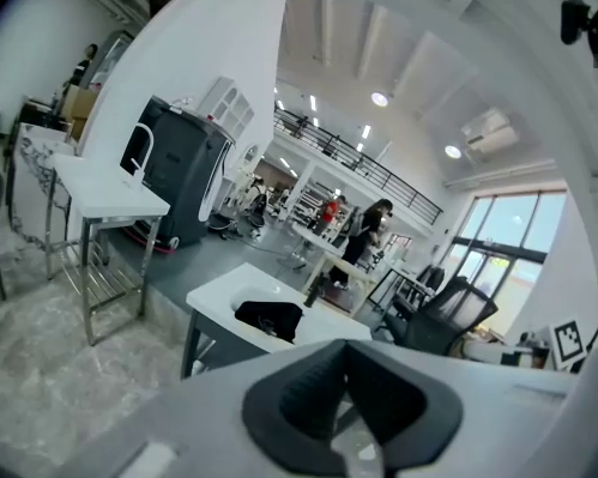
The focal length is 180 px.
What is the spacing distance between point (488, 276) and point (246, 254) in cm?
528.2

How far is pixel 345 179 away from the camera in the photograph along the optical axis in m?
5.88

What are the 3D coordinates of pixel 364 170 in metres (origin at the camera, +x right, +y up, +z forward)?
(2.267, 2.484, 5.979)

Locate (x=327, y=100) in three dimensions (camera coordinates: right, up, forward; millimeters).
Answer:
(812, 5029, 5658)

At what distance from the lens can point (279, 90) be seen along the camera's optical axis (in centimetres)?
601.8

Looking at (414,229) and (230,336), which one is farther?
(414,229)

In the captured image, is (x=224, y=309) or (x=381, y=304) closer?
(x=224, y=309)

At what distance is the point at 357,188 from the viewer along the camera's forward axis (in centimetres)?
583.3

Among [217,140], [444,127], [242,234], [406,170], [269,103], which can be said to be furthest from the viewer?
[406,170]

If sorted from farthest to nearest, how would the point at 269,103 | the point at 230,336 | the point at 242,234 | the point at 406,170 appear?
the point at 406,170
the point at 269,103
the point at 242,234
the point at 230,336

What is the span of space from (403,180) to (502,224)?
3576mm

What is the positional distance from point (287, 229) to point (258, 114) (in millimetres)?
2771

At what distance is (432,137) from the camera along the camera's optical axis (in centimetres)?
480.1

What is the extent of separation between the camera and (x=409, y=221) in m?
5.53

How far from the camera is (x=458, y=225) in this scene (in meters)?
4.48

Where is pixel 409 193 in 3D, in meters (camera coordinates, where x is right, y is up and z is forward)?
(3.839, 1.697, 5.589)

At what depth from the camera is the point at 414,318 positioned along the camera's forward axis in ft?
3.09

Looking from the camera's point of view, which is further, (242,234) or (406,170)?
(406,170)

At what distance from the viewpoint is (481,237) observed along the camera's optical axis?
3521mm

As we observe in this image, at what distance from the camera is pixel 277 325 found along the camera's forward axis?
1.818 ft

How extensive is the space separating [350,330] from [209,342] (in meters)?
0.66

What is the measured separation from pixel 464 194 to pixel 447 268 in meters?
2.84

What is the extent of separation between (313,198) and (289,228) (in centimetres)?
203.6
